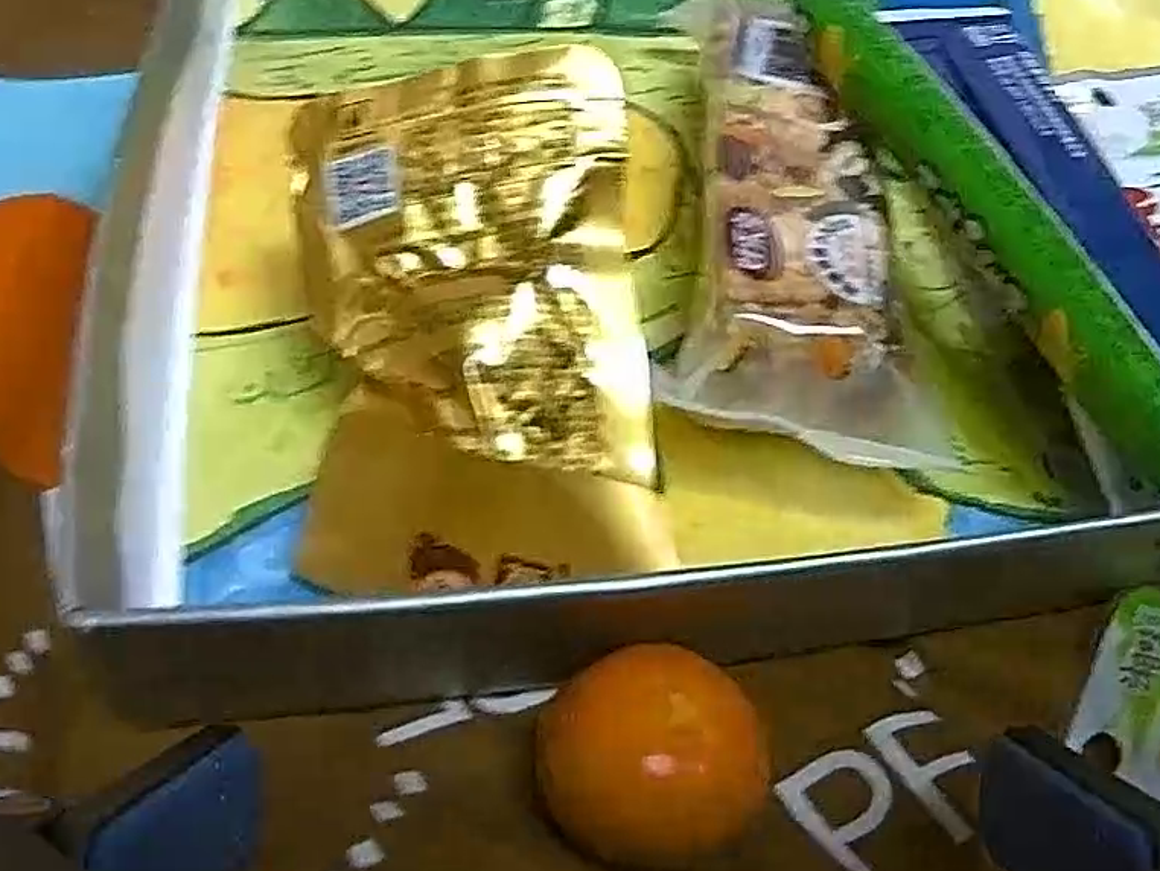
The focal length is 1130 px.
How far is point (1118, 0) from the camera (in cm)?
34.1
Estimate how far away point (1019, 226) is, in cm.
20.0
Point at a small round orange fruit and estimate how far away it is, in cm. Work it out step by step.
Pixel: (649, 757)
Edge pixels: (551, 820), (751, 700)
Span in pixels = sqrt((751 - 551)^2 + (820 - 700)^2) = 233 px
True span: about 3.3 cm
Depth = focal length * true span / span in pixels = 1130 * 3.3 / 233 = 16.0 cm
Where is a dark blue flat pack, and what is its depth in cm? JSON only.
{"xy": [1034, 133], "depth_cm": 24.9}
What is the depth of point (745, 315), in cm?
19.2
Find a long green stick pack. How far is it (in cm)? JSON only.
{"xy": [1011, 255], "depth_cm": 20.0}
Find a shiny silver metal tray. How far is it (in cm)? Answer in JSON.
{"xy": [113, 323], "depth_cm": 18.6}
